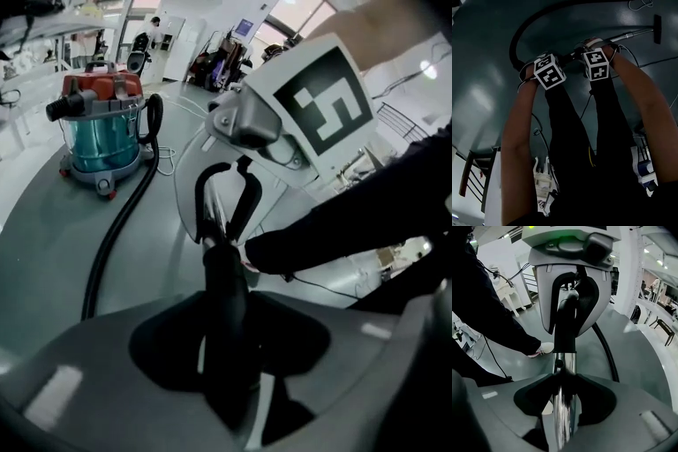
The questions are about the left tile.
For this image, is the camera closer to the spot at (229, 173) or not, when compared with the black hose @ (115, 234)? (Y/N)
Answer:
N
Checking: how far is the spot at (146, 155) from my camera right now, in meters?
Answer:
~0.544 m
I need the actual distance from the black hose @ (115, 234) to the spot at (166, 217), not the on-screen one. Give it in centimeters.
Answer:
~20.7 cm
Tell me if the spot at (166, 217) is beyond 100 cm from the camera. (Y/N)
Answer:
N
